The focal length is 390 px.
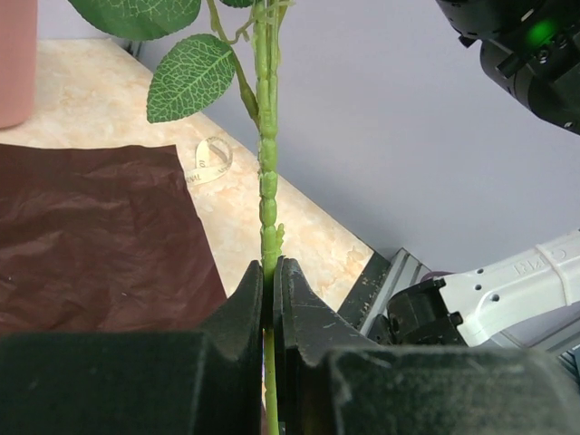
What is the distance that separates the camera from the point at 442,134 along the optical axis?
67.2cm

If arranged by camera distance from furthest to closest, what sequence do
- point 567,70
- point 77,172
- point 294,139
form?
point 294,139
point 77,172
point 567,70

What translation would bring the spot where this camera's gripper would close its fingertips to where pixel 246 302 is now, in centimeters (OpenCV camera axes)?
(-0.6, 0.3, -4.7)

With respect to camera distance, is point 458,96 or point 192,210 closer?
point 192,210

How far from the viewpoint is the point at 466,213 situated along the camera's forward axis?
27.68 inches

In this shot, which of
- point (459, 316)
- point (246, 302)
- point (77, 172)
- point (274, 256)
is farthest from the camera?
point (77, 172)

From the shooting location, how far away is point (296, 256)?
23.98 inches

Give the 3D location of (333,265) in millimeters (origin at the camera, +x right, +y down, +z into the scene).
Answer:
(68, 78, 635)

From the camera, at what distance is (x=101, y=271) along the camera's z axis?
16.52 inches

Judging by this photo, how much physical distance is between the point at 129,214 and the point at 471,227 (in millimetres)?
572

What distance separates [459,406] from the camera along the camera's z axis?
0.113 ft

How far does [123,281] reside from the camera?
1.392 ft

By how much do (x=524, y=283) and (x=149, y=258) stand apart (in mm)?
402

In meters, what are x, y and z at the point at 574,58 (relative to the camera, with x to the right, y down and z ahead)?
(0.158, -0.088, 0.221)

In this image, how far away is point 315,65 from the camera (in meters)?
0.72

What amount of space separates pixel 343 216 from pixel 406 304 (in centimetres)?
38.1

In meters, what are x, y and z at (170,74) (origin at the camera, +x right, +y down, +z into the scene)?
(-0.035, -0.042, 0.113)

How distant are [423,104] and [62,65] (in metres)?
0.63

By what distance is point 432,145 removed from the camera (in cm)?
68.6

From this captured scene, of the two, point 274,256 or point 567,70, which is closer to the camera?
point 274,256

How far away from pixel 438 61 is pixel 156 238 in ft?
1.69

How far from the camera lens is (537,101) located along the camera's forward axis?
243mm

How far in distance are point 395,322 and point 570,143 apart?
0.41 meters

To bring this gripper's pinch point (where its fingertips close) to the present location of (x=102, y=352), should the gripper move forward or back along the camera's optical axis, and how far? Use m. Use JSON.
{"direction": "back", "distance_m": 0.115}

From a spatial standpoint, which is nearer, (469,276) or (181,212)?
(469,276)

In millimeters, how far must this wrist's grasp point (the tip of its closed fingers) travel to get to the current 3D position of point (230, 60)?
75

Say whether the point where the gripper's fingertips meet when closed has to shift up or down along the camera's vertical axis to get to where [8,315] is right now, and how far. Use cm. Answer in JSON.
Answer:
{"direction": "down", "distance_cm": 7.1}
